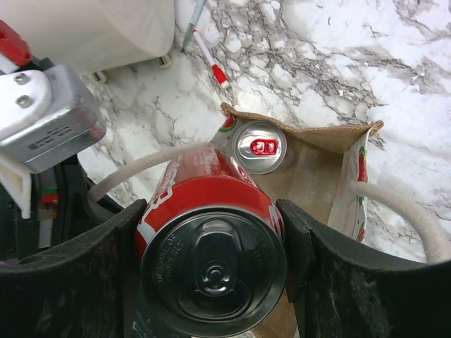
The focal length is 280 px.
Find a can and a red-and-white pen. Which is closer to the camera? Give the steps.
Can: at (258, 142), depth ≈ 25.5 cm
Red-and-white pen: at (218, 73), depth ≈ 40.9 cm
Depths: 25.5 < 40.9
Closer: can
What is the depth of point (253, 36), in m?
0.407
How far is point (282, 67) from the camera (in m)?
0.391
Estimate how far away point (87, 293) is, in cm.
7.9
